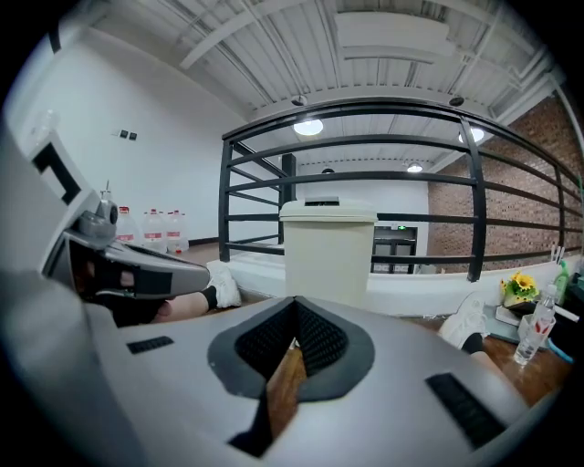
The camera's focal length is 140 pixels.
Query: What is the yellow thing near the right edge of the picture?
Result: A sunflower
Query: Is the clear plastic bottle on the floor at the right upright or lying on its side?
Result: The bottle is standing upright.
Query: What's the range from the camera to the bin at column 328, row 249? A rough figure will do.
Result: Roughly 0.26m.
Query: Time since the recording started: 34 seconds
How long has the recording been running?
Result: 34 seconds
Query: How far is the point at column 200, row 142 from where the picture was taken? A rough figure will do.
Result: Roughly 1.78m.
Query: Could you estimate how far the point at column 222, row 129 is from the camera? A rough figure will do.
Result: Roughly 2.16m.
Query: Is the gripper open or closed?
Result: I can't tell for sure
Query: How far does the bin at column 328, row 249 sit from the point at column 278, row 270? A rough figure will do.
Result: Roughly 0.55m.
